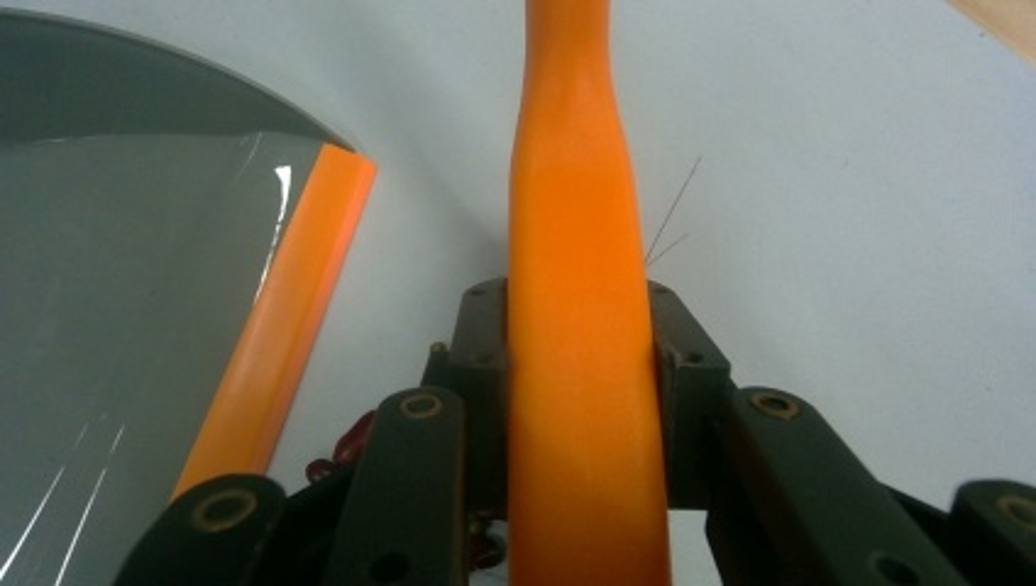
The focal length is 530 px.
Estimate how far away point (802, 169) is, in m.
0.173
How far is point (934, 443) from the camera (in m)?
0.145
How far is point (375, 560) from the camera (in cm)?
4.8
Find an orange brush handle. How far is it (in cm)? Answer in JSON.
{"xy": [587, 477], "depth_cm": 7.4}
